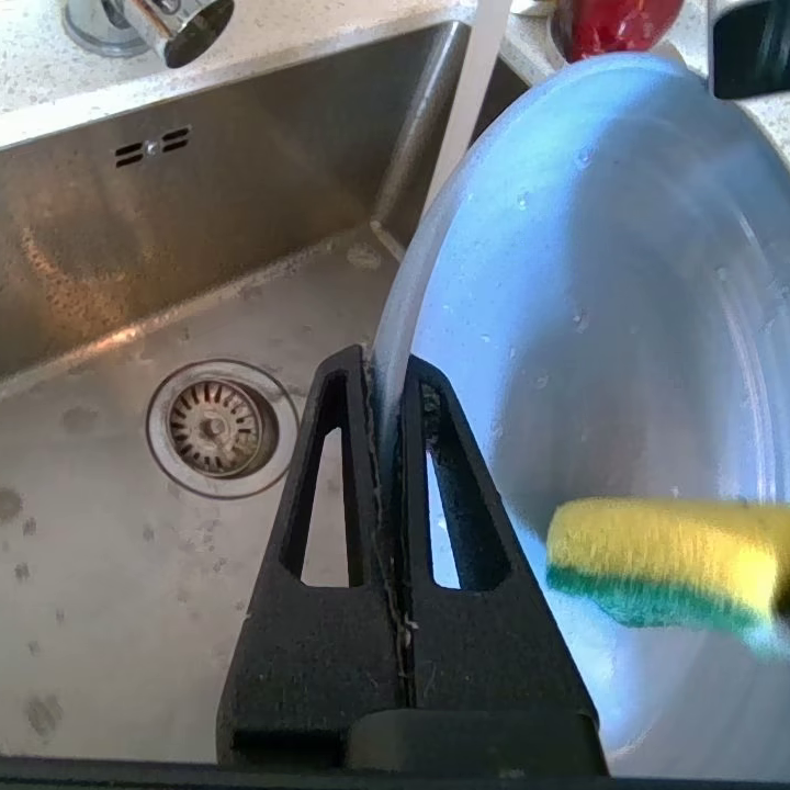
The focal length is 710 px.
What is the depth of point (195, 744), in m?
0.43
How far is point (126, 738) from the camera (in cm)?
42.4
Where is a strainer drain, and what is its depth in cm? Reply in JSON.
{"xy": [219, 424], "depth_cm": 53.4}
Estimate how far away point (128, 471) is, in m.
0.50
